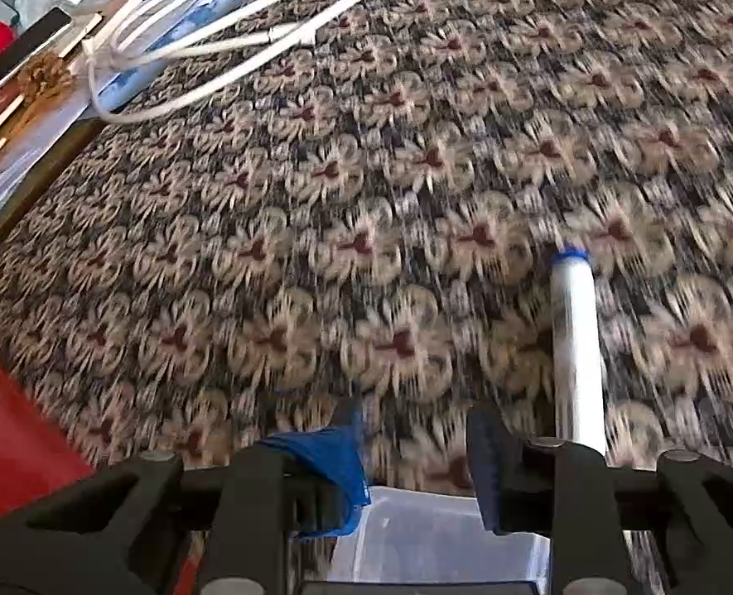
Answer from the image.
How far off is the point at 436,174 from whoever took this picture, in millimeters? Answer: 250mm
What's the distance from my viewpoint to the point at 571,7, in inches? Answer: 11.3in
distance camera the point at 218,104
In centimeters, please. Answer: 34.7cm
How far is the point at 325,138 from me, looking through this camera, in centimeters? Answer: 29.0cm
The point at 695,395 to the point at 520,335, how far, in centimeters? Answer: 5.9cm
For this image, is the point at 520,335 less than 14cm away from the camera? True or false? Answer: false
